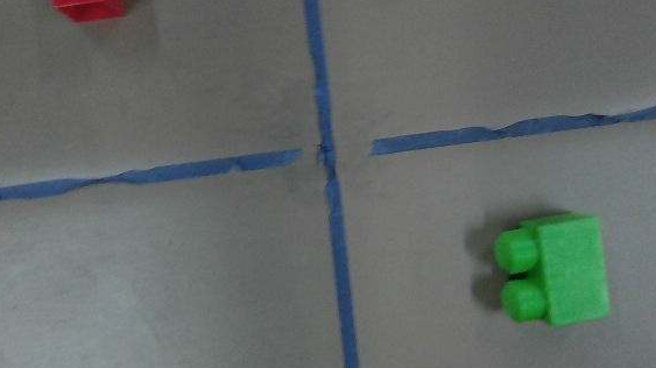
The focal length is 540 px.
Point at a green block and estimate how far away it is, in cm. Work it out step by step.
Position in the image: (554, 255)
Edge pixels: (512, 277), (604, 263)
Size in pixels = √((604 − 512)² + (277 − 263)²) = 93 px
Real size ≈ 5.5 cm
Distance = focal length × real size / size in pixels = 540 × 5.5 / 93 = 31.9 cm
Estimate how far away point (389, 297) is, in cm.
35.9
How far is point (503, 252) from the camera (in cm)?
33.6
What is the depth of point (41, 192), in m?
0.348
